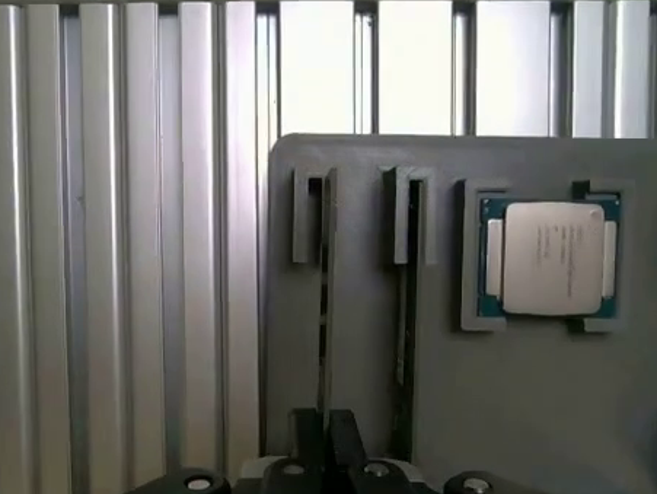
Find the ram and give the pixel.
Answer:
(324, 300)

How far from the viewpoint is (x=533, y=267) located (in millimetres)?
221

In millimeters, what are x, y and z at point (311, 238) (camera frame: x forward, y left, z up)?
(214, 7, 3)

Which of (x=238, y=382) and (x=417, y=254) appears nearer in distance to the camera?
(x=417, y=254)

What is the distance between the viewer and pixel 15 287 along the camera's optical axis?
0.734 feet

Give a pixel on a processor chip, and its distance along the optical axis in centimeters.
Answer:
(545, 258), 22.1 centimeters

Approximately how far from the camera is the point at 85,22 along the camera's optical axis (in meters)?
0.22

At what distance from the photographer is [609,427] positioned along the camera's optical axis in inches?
9.41

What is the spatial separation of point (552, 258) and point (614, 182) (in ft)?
0.12

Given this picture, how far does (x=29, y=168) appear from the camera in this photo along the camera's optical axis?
22.4cm

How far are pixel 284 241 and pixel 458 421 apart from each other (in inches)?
3.94

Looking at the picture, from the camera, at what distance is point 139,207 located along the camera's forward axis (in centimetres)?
22.8

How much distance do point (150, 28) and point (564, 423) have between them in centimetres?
23.1

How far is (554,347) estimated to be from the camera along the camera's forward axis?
23.6cm

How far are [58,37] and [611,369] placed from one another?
10.22 inches

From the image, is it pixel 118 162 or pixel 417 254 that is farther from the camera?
pixel 118 162

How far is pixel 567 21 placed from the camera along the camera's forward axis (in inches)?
9.68

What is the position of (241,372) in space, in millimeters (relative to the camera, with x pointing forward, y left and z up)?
(232, 36, -51)
